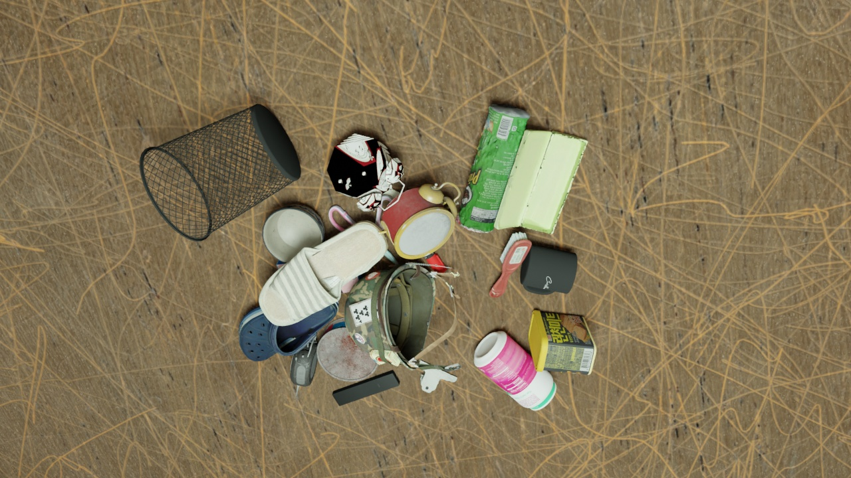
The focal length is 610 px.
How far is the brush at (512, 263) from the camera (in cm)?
115.3
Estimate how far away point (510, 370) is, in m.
1.182
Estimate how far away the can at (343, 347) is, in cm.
126.2
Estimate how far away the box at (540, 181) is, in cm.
108.7
